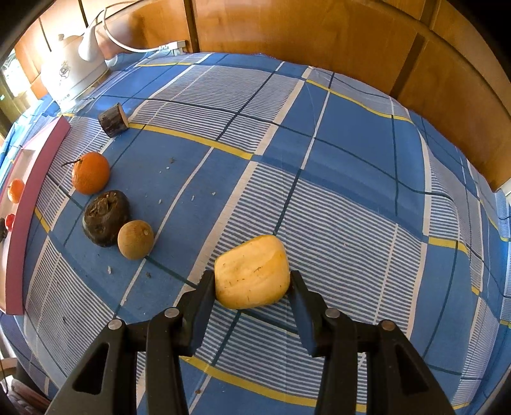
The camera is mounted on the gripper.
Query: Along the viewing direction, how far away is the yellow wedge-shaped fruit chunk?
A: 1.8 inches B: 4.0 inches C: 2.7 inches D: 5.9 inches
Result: B: 4.0 inches
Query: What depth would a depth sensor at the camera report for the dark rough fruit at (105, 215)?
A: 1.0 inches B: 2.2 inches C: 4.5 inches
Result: C: 4.5 inches
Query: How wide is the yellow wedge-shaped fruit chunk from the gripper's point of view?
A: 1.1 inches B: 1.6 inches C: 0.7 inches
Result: B: 1.6 inches
